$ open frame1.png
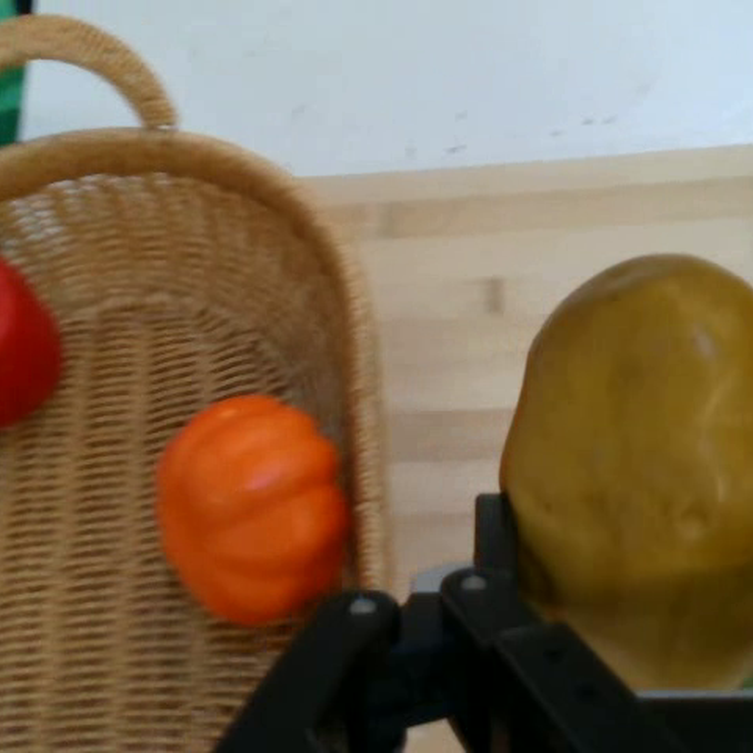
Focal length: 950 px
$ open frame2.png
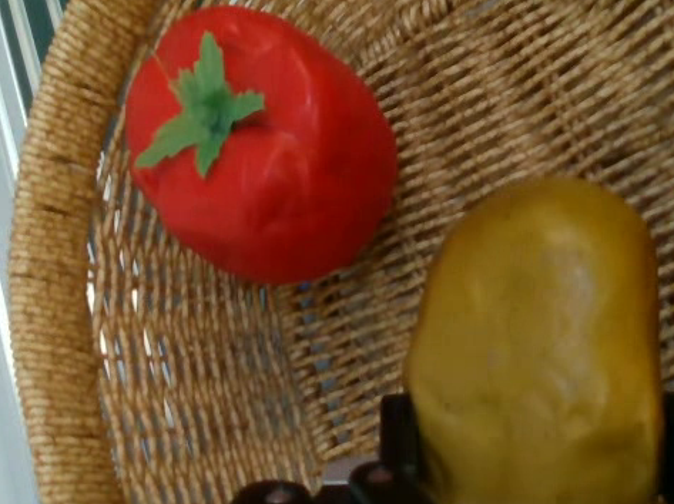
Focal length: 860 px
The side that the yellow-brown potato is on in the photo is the right.
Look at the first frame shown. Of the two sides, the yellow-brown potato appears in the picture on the right.
